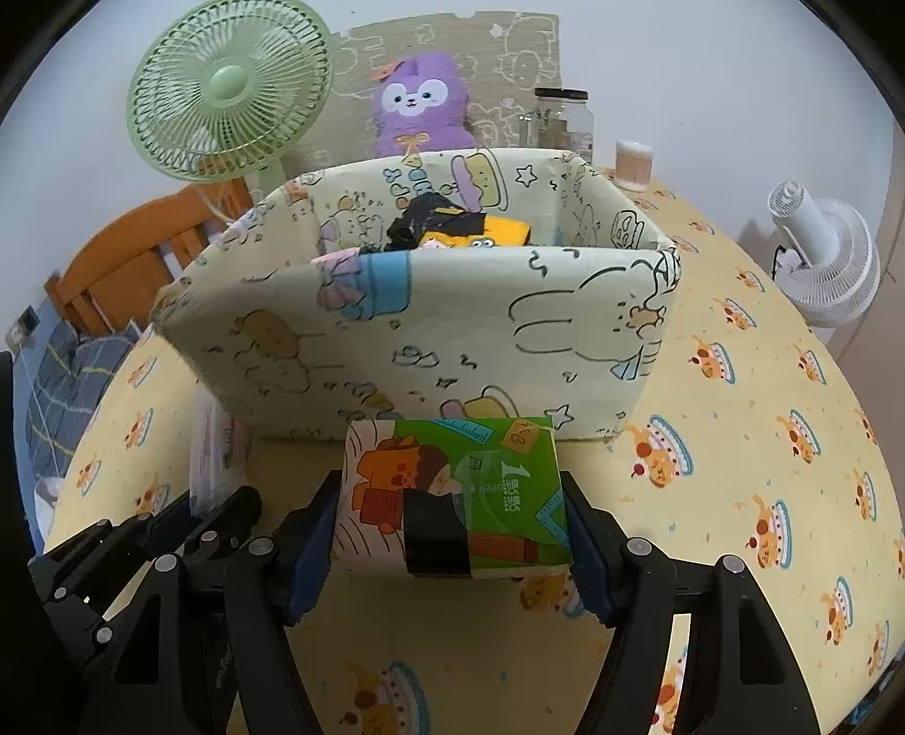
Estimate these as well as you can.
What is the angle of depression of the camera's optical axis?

46 degrees

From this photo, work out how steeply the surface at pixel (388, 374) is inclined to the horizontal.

90 degrees

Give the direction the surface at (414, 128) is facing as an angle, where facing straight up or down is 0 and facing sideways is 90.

69 degrees

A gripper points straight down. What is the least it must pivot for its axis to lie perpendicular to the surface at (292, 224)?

82 degrees

